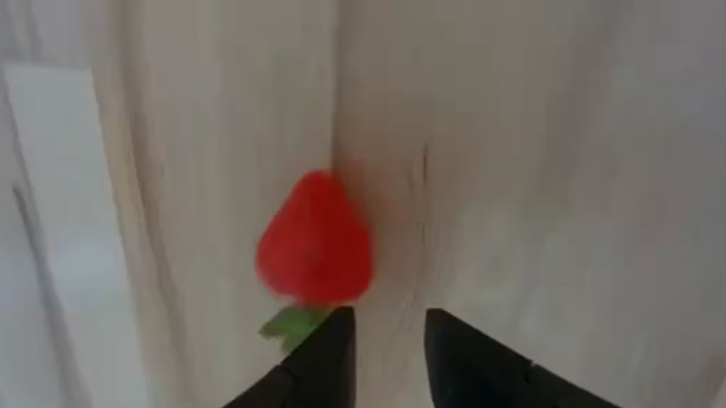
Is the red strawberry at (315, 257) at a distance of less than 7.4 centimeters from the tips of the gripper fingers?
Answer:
yes
